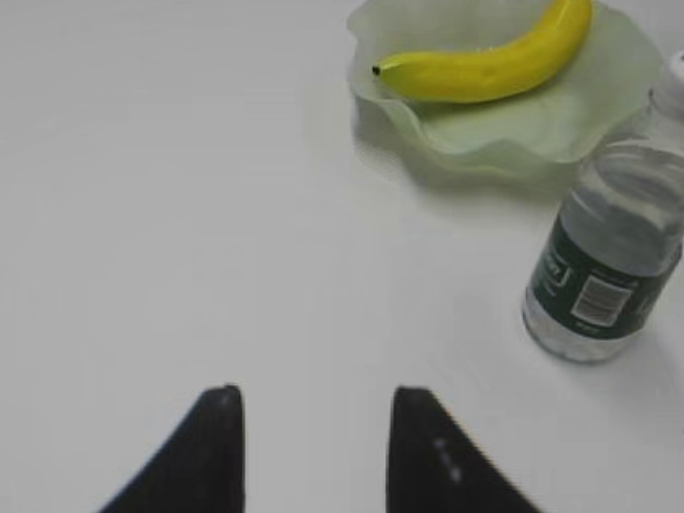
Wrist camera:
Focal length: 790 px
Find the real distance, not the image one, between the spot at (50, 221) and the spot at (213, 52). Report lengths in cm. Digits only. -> 20.2
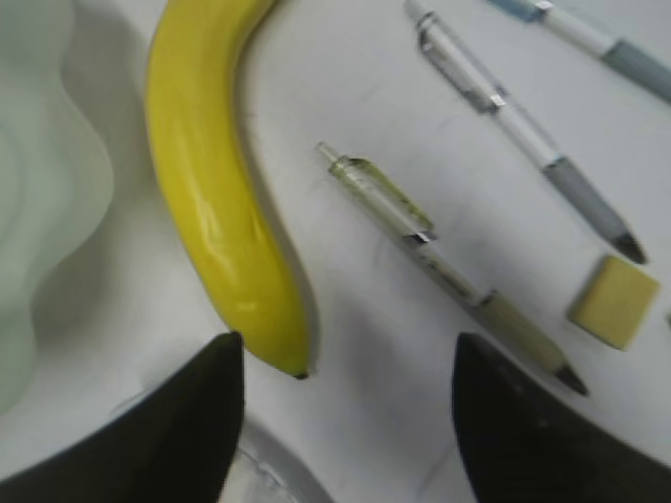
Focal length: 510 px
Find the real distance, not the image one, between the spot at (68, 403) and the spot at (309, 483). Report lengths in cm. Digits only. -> 10.6
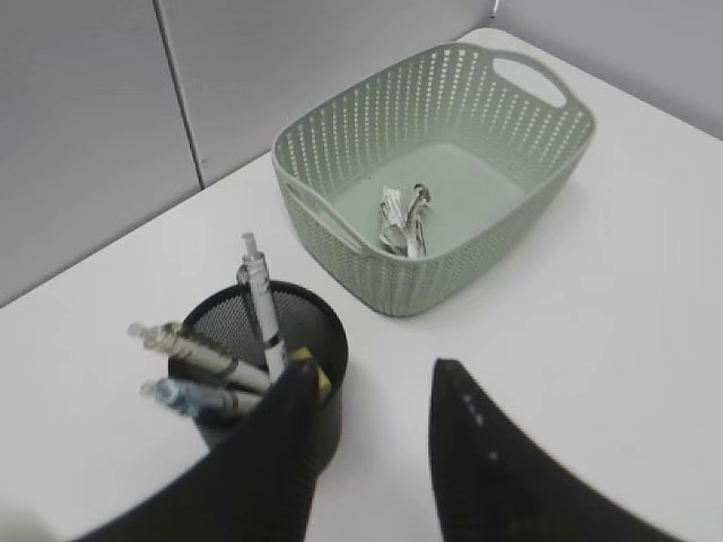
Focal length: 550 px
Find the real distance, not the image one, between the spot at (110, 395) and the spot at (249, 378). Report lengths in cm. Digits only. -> 13.7
